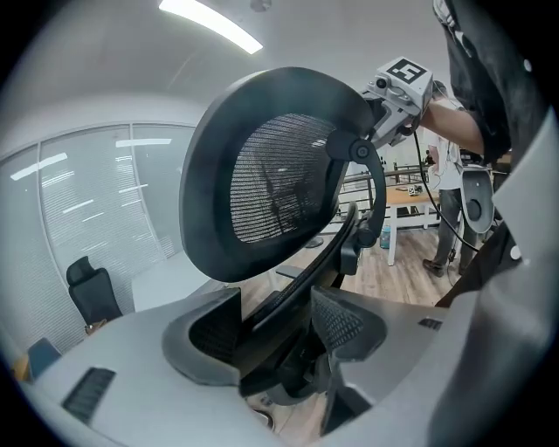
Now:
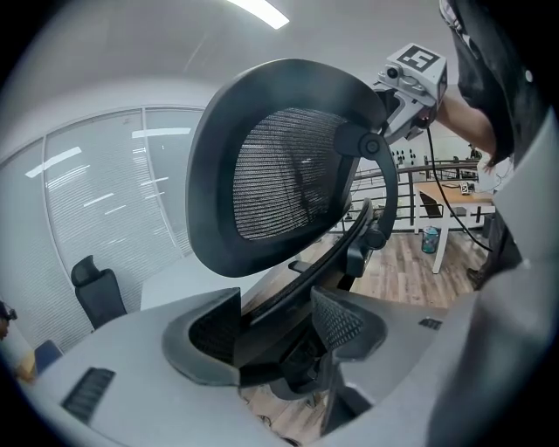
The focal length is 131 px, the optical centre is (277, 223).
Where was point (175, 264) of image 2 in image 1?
[158, 263]
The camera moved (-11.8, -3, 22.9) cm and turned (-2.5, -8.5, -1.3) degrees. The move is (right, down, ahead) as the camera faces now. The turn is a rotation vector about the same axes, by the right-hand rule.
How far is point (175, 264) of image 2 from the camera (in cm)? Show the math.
Match in image 1: (158, 263)
Lens distortion: too large to triangulate
Estimated depth ≈ 95.4 cm
